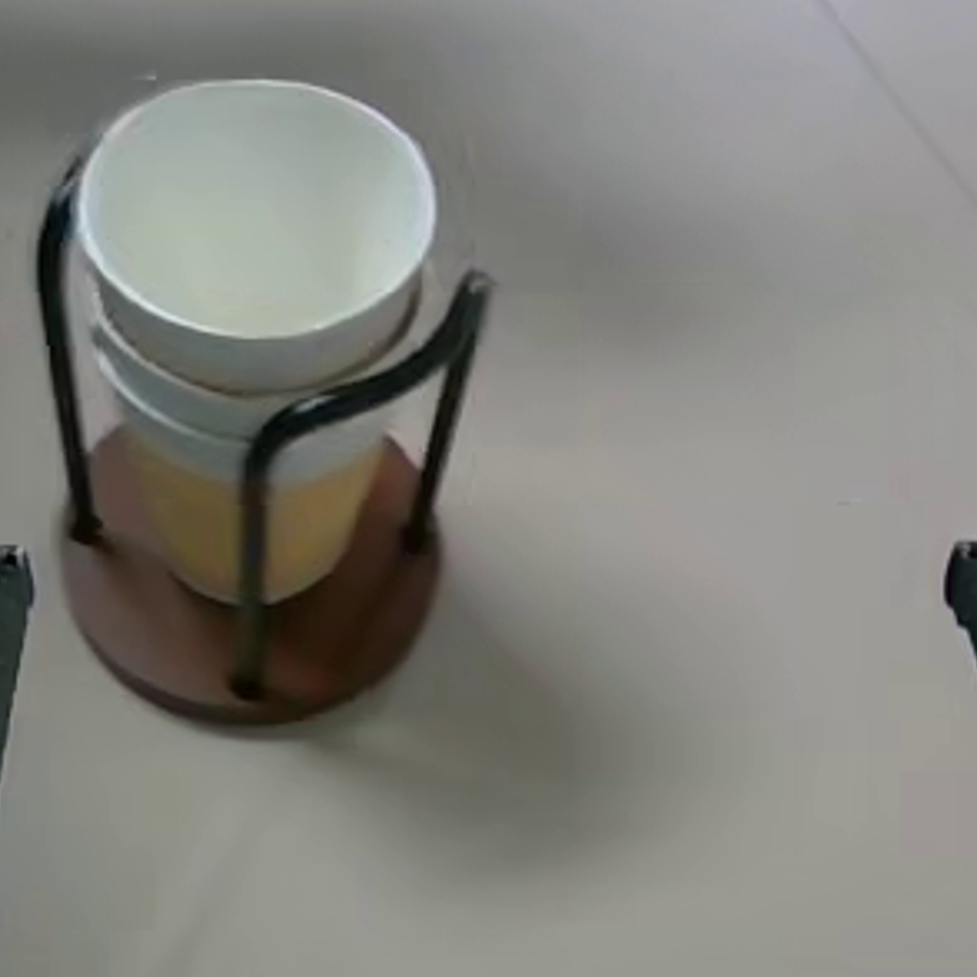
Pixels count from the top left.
**With the gripper fingers opening to 2.7 cm, is the cup narrow enough to fit between them? True or false?**
false

**The cup doesn't move. Which direction in the frame, up or down, does the holder at (260,659) have to travel to reach it?**
up

